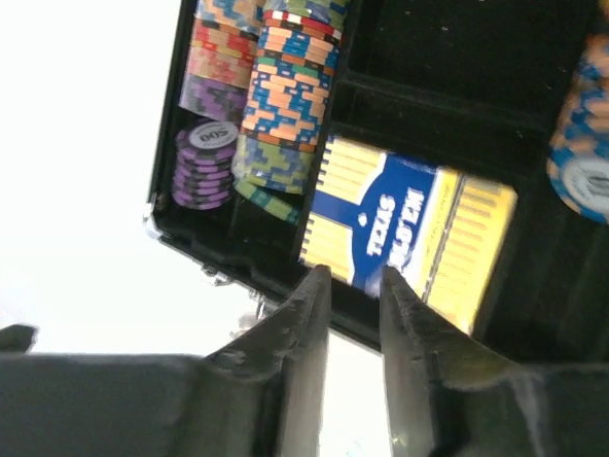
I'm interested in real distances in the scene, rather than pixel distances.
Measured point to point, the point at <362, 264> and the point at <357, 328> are 3.0 cm apart.
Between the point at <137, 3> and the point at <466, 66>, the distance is 23.9 cm.
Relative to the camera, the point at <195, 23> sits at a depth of 22.8 cm.
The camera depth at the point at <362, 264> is 20.8 cm.
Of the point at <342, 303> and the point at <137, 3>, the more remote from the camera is the point at <137, 3>.
